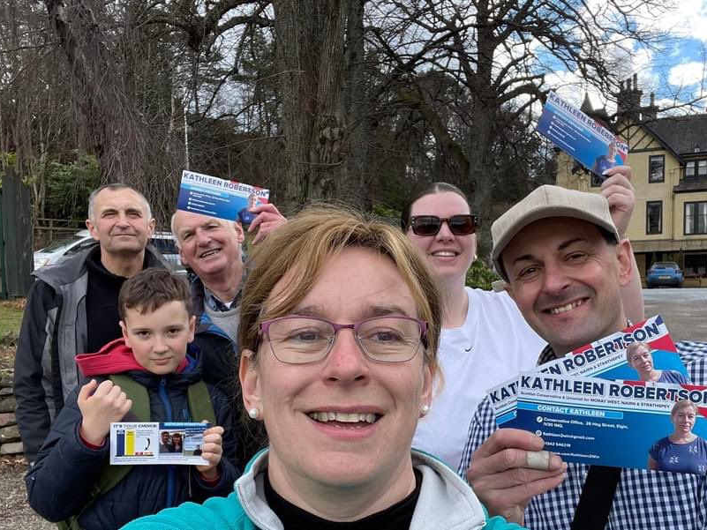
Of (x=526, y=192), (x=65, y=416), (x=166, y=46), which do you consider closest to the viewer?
(x=65, y=416)

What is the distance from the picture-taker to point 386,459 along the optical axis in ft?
4.47

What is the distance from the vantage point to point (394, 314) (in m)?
1.45

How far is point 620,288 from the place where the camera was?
192cm

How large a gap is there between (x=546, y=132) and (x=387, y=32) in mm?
6520

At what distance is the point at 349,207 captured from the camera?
1.79m

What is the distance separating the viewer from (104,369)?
7.88 ft

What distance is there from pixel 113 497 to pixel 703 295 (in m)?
24.9

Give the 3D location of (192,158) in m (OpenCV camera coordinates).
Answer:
(-1.69, -1.12, 6.24)

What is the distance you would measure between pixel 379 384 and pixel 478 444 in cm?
64

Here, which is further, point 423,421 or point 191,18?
point 191,18

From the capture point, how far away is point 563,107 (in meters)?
2.48

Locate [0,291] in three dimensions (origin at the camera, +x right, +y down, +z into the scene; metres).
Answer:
(-6.99, 0.52, 11.85)

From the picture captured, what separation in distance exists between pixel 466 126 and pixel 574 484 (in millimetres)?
11264

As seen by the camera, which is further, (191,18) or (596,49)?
(596,49)

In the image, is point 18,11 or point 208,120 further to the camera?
point 208,120

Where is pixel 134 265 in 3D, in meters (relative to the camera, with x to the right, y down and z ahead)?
(-1.17, 0.00, 3.18)

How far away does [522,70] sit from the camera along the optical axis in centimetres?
1059

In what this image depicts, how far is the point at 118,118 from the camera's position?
496cm

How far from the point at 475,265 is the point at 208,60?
4786mm

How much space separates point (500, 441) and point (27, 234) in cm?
1090

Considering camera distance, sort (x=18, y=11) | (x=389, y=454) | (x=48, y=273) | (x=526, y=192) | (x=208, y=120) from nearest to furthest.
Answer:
(x=389, y=454)
(x=48, y=273)
(x=18, y=11)
(x=208, y=120)
(x=526, y=192)

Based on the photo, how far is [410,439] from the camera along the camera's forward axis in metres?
1.43
